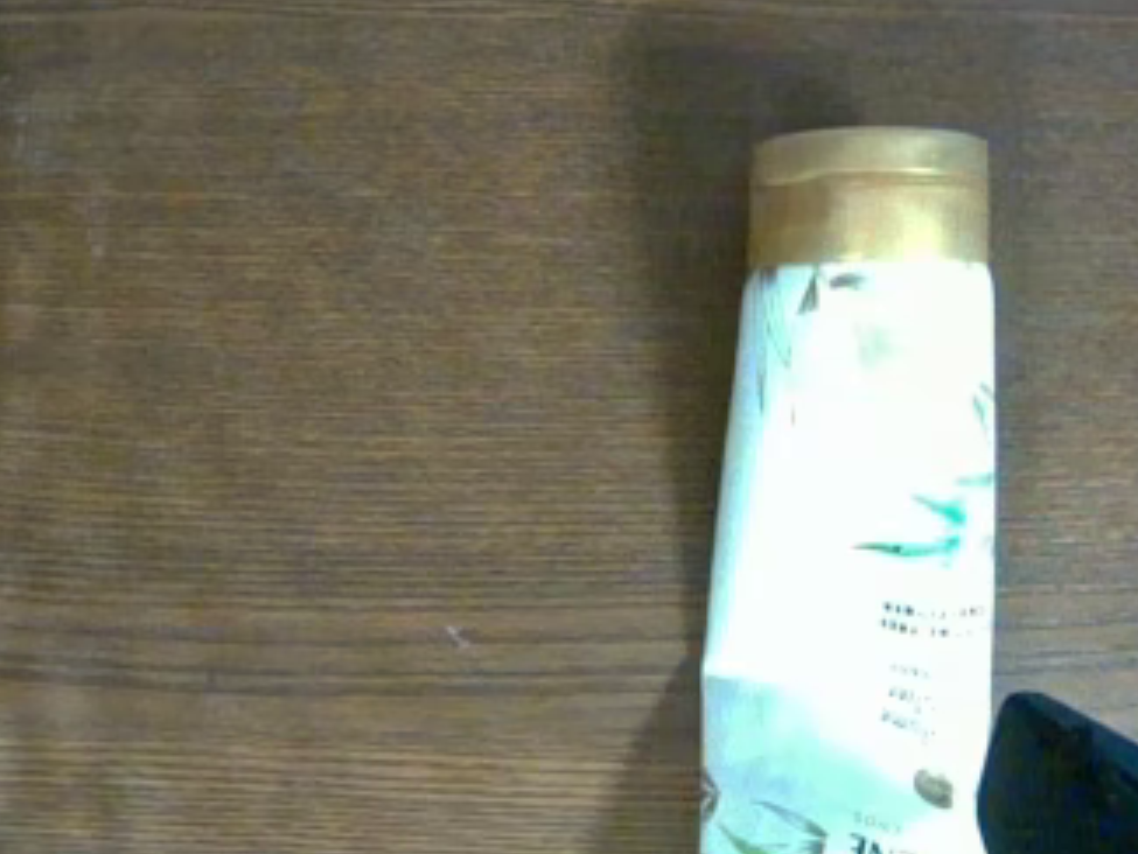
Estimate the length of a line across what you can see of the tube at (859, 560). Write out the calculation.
Real size ≈ 5.5 cm
Opposite edges: (717, 558), (993, 562)
Size in pixels = √((993 − 717)² + (562 − 558)²) = 276 px
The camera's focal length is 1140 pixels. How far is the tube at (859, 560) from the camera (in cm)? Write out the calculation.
Depth = focal length × real size / size in pixels = 1140 × 5.5 / 276 = 22.7 cm
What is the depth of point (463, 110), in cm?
27.7
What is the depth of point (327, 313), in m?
0.274
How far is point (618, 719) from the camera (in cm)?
26.3
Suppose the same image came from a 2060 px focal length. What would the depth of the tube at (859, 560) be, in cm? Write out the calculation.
Depth = focal length × real size / size in pixels = 2060 × 5.5 / 276 = 41.1 cm
